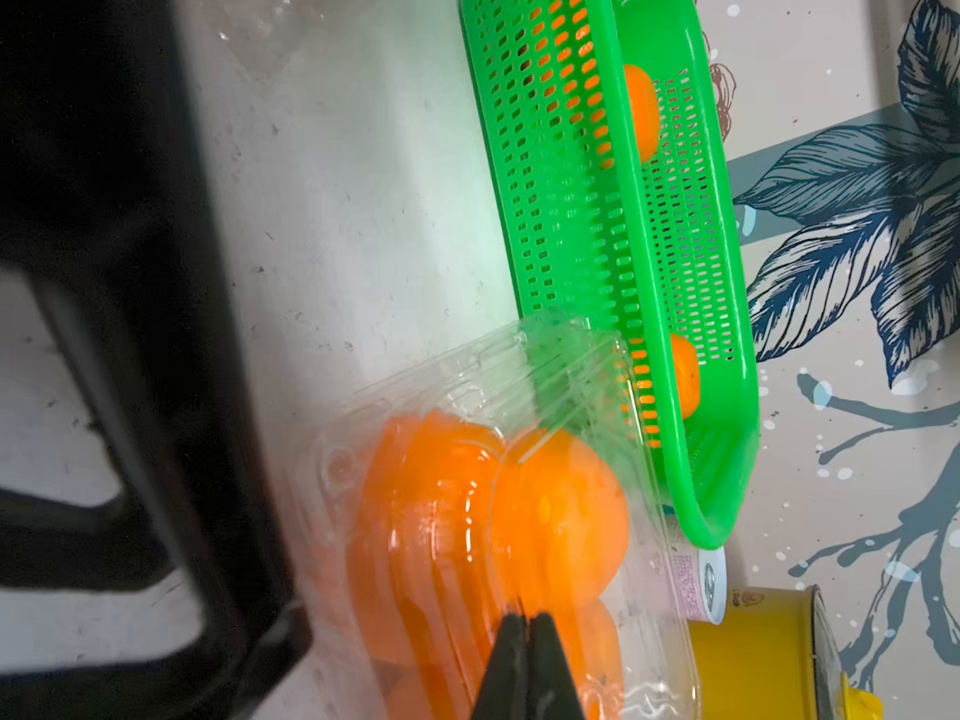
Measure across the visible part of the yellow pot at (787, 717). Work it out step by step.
Real size ≈ 13.2 cm
Opposite edges: (702, 692), (861, 691)
Size in the image = √((861 - 702)² + (692 - 691)²) = 159 px
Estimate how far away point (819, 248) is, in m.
0.490
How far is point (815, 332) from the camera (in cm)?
51.1
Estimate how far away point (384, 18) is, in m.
0.229
